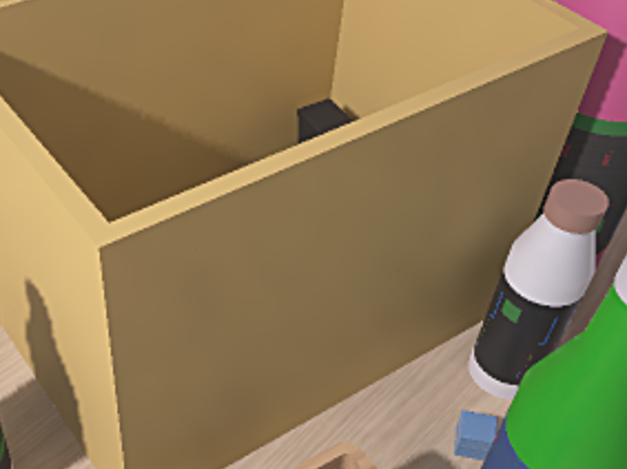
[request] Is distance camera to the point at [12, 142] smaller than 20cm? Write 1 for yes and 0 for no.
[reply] 0
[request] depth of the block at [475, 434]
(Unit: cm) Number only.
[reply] 52.1
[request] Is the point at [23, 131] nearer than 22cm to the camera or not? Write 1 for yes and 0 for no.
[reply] 0
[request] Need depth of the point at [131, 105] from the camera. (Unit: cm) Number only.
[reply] 54.7
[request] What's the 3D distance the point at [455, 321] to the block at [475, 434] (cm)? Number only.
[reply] 9.1
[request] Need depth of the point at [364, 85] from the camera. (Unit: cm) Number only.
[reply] 63.4
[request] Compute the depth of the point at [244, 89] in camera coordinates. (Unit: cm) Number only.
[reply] 60.6
